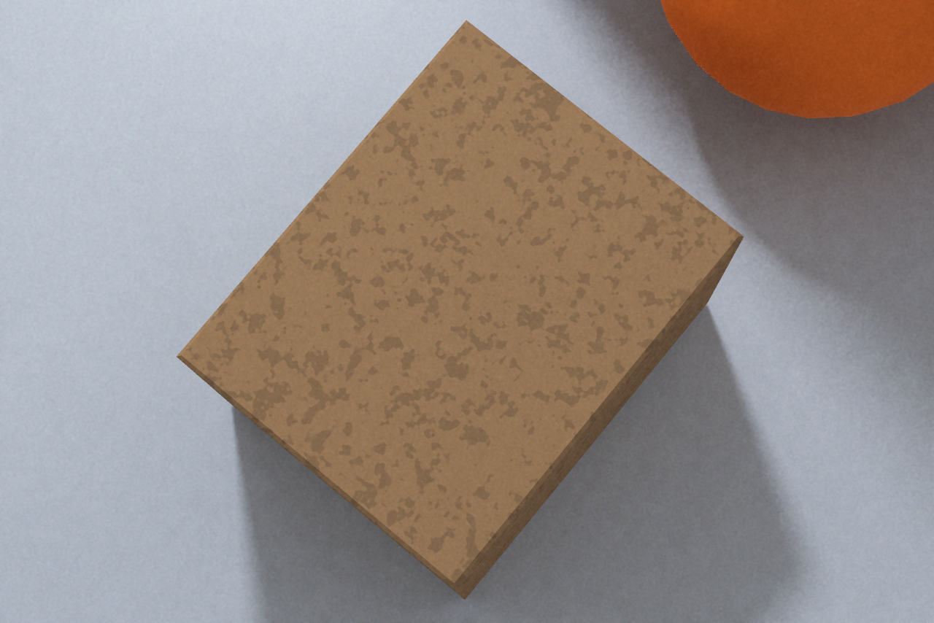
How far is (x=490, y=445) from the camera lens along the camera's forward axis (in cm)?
33.5

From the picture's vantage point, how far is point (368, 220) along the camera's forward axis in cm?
34.3

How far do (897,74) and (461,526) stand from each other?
0.426ft

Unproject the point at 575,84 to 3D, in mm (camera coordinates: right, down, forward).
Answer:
(25, -53, 418)

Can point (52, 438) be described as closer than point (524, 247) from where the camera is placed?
No

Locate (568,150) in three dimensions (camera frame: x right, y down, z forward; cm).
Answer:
(1.9, -3.1, 34.5)

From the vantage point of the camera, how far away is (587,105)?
0.417 metres

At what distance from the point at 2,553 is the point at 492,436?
13.0 centimetres

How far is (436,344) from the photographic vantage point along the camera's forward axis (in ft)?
1.111

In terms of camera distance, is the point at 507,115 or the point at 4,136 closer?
the point at 507,115

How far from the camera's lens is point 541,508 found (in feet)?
1.313

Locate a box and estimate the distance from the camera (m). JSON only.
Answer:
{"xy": [464, 307], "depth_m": 0.340}

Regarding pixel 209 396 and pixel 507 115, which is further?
pixel 209 396

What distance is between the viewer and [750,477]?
1.313ft

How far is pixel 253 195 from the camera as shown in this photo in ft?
1.362

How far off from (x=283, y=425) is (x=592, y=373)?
58 mm

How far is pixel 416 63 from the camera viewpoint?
0.420m

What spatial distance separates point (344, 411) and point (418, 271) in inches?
1.17
